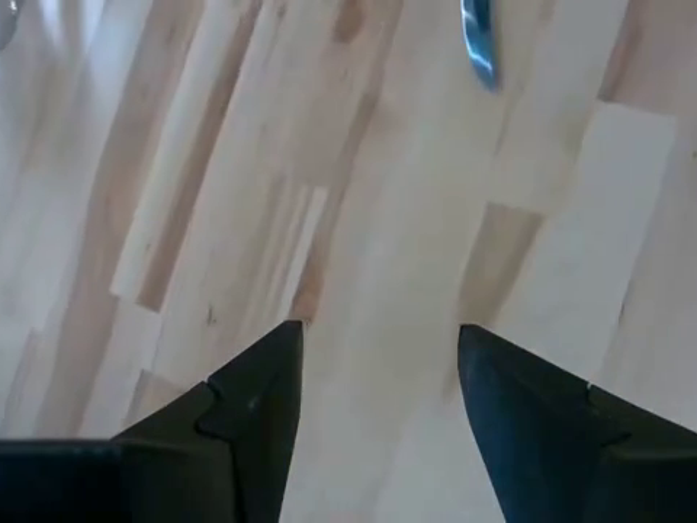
[request] From this vantage point, how far off is the point at (514,318)? Round it.
[reply] 27 cm
[request] how far away is the point at (18,252) from the camera in this shot
Round it.
[reply] 35 cm
[request] What is the distance between the camera and the point at (500,250)? Round it.
[reply] 27 cm
